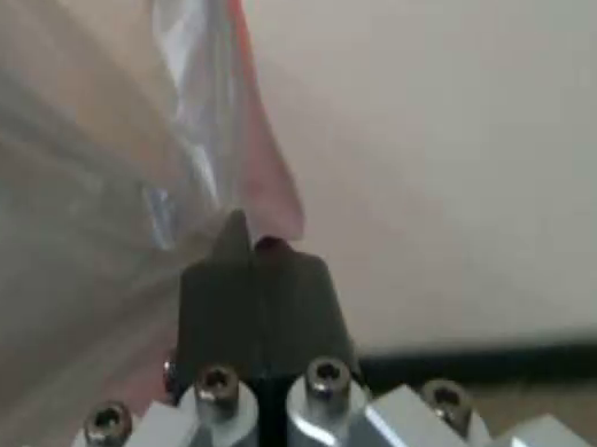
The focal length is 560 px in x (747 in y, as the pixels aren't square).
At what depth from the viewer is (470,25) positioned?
22.94 inches

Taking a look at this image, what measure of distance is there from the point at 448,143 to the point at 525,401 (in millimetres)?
275

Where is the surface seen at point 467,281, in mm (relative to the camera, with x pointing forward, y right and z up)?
(707, 196, -51)

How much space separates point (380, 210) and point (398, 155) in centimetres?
5.7

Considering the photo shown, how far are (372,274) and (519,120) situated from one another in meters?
0.208

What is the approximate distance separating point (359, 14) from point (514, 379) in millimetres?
413

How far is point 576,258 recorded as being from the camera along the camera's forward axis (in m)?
0.686

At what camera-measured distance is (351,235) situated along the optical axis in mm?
688

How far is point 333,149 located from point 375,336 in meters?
0.210

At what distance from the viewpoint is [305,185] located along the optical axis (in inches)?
26.04

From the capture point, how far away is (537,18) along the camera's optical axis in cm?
57.8

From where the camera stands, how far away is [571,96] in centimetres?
60.9

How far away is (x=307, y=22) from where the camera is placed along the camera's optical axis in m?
0.585

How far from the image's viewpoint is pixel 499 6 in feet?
1.883

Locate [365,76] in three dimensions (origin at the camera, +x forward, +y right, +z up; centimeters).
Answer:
(60.7, 6.9, 11.8)

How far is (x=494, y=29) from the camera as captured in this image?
58.3 cm

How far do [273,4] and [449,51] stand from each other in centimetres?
18.2

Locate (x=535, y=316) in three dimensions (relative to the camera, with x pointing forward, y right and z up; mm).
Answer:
(722, 277, -82)
